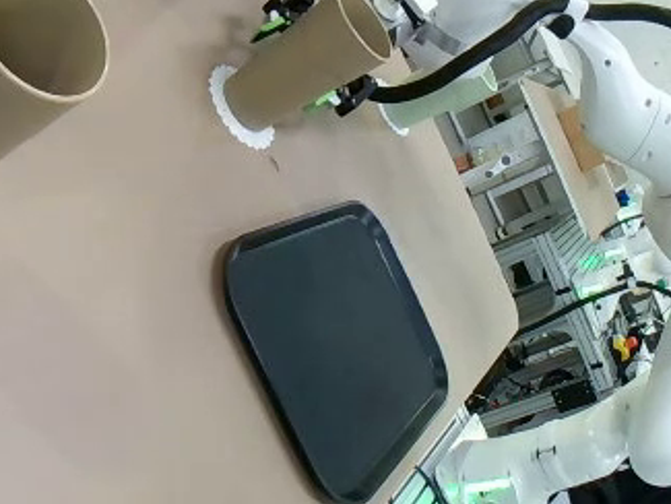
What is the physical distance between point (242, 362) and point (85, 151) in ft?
0.696

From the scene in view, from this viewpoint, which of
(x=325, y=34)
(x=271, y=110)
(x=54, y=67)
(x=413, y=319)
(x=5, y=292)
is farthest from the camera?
(x=413, y=319)

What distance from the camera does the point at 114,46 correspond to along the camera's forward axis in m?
0.629

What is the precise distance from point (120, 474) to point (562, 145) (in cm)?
232.5

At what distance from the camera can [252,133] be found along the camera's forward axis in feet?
2.512

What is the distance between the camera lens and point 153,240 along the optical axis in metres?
0.579

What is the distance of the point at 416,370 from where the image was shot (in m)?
0.859

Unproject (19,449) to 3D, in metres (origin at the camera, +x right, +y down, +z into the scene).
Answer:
(-0.189, 0.111, 0.405)

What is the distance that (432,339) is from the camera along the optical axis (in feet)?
2.953

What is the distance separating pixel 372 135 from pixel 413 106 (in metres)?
0.100

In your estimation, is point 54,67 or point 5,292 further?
point 5,292

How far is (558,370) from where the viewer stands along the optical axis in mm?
2724

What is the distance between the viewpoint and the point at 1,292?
0.439m

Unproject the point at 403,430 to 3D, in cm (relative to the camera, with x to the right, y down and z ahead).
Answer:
(7.1, 19.0, 78.0)

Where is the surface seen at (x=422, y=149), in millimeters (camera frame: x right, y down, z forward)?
(136, -164, 1180)

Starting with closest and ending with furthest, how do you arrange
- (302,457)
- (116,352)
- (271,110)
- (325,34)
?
(116,352) → (302,457) → (325,34) → (271,110)

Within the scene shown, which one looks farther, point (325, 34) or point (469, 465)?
point (469, 465)

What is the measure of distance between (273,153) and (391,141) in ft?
1.086

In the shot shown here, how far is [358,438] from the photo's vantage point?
70.1cm

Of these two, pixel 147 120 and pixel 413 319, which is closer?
pixel 147 120

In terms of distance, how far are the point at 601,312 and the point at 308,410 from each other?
2124 millimetres

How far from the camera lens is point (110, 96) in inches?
23.66

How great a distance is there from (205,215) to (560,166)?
6.431 feet
